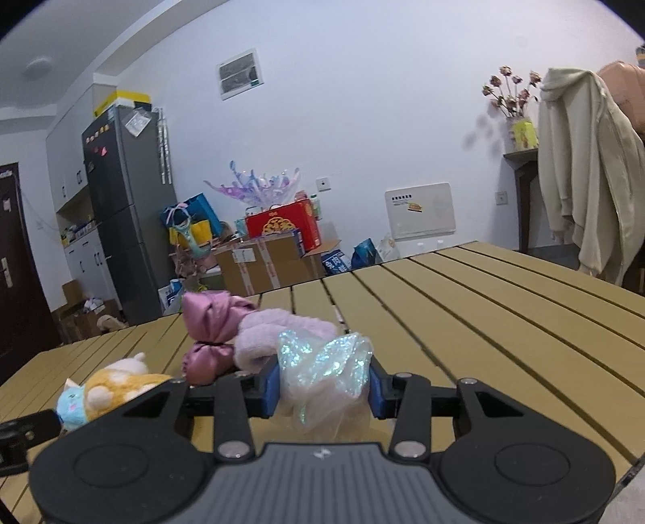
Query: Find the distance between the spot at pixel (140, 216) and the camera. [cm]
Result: 181.9 cm
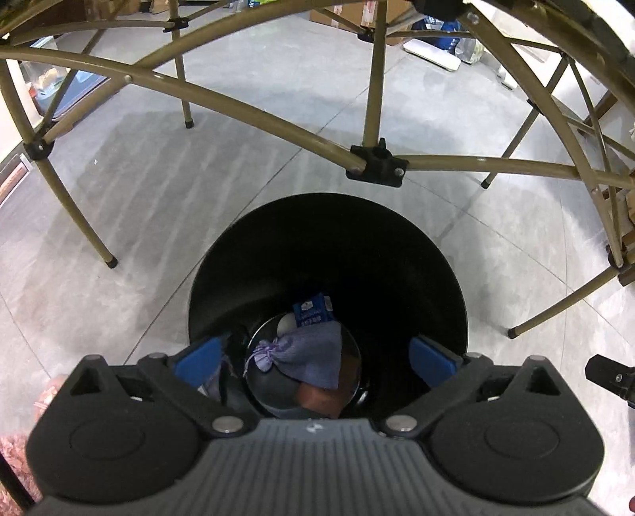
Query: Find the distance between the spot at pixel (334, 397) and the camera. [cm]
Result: 41.3 cm
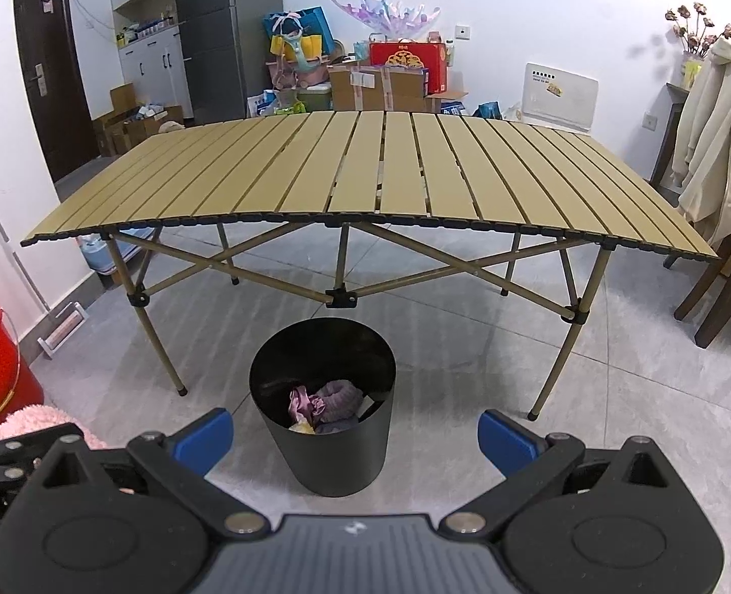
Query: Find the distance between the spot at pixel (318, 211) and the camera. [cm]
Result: 42.9 cm
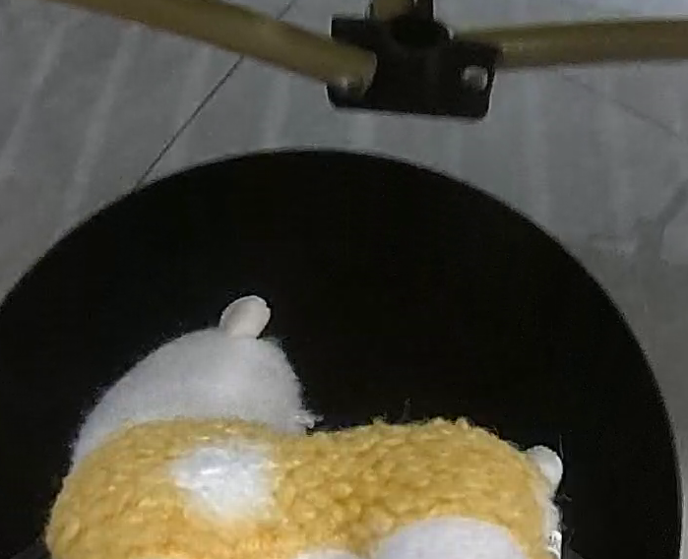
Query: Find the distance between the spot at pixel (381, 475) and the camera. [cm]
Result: 11.4 cm
